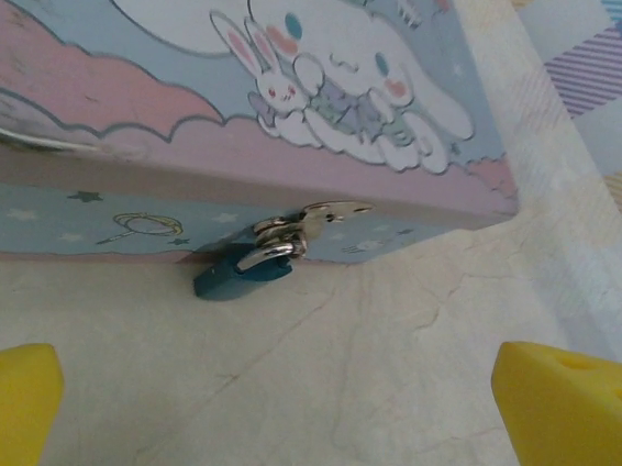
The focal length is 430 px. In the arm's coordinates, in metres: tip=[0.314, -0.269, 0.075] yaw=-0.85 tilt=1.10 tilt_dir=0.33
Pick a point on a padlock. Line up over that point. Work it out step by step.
Padlock: at (241, 274)
Going straight down, the gripper lands at: (165, 390)
Offset right in the picture: about 0.009 m
Offset up in the picture: about 0.031 m
Picture right, in the arm's axes = (cos(yaw), sin(yaw)) = (cos(-0.85), sin(-0.85)) = (0.660, -0.751)
Picture up, in the arm's axes = (-sin(yaw), cos(yaw)) = (0.751, 0.660)
Move = offset right * picture right + offset up * picture up = 0.009 * (0.660, -0.751) + 0.031 * (0.751, 0.660) = (0.029, 0.014) m
Goal = tip + move = (0.314, -0.269) + (0.029, 0.014) = (0.343, -0.255) m
Distance to move = sqrt(0.029^2 + 0.014^2) = 0.032 m
Already lined up (within 0.02 m)? 0.032 >= 0.02, so no
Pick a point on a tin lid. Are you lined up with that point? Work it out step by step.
Tin lid: at (202, 37)
Going straight down, the gripper lands at: (165, 390)
Offset right in the picture: about -0.035 m (measured parallel to the ground, though from here the point appears right of the landing spot)
Offset up in the picture: about 0.057 m
Picture right, in the arm's axes = (cos(yaw), sin(yaw)) = (cos(-0.85), sin(-0.85)) = (0.660, -0.751)
Picture up, in the arm's axes = (-sin(yaw), cos(yaw)) = (0.751, 0.660)
Move = offset right * picture right + offset up * picture up = -0.035 * (0.660, -0.751) + 0.057 * (0.751, 0.660) = (0.020, 0.064) m
Goal = tip + move = (0.314, -0.269) + (0.020, 0.064) = (0.334, -0.205) m
Distance to move = sqrt(0.020^2 + 0.064^2) = 0.067 m
Lined up (within 0.02 m)? 0.067 >= 0.02, so no
